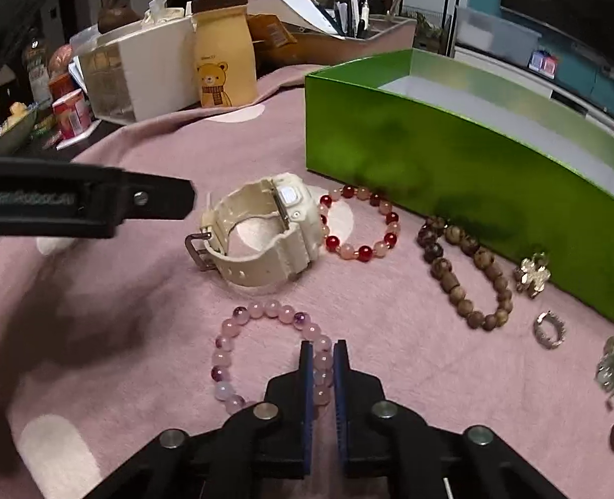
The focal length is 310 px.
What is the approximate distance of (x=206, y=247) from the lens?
0.478 ft

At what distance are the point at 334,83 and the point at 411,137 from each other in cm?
5.6

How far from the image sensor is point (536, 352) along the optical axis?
0.123 meters

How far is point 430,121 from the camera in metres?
0.147

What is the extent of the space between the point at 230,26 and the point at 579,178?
1.097ft

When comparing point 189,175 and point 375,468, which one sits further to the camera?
point 189,175

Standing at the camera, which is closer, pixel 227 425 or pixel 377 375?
pixel 227 425

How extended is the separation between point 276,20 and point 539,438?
0.477 metres

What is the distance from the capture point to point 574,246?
128mm

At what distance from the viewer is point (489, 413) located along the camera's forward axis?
0.105m

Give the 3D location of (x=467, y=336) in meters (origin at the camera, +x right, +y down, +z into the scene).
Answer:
(0.078, 0.042, 0.133)

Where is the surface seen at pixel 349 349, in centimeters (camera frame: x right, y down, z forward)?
(1.9, 4.4, 13.1)

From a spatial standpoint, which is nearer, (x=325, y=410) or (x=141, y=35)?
(x=325, y=410)

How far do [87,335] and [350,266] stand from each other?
0.151 meters

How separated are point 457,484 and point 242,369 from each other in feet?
0.320

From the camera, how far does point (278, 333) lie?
0.137 metres

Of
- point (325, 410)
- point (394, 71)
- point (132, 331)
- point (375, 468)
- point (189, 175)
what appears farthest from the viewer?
point (394, 71)

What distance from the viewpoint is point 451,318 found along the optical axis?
140mm

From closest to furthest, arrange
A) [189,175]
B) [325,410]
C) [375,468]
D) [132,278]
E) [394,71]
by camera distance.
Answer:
1. [375,468]
2. [325,410]
3. [132,278]
4. [189,175]
5. [394,71]

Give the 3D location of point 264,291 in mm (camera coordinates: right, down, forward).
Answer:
(-22, 21, 153)

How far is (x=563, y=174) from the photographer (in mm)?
113

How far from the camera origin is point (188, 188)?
0.437ft

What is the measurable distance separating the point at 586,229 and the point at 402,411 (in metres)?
0.146
